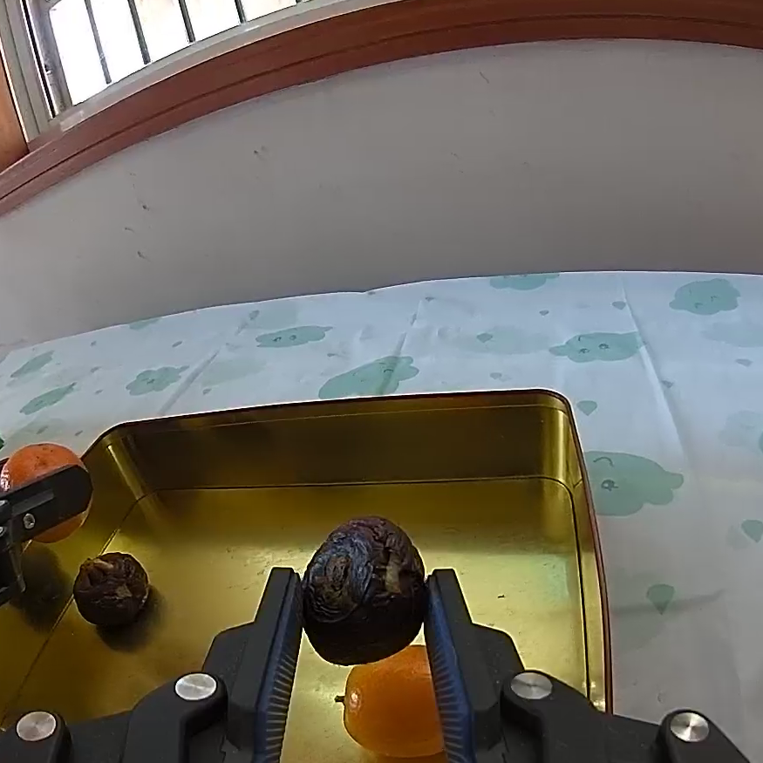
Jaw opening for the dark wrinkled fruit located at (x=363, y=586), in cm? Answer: 2.7 cm
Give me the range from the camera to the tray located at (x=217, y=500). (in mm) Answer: 284 mm
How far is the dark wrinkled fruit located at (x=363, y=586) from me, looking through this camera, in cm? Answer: 11.3 cm
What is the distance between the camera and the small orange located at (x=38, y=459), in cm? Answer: 18.8 cm
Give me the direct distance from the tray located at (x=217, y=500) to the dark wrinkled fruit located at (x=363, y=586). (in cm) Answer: 18.8 cm
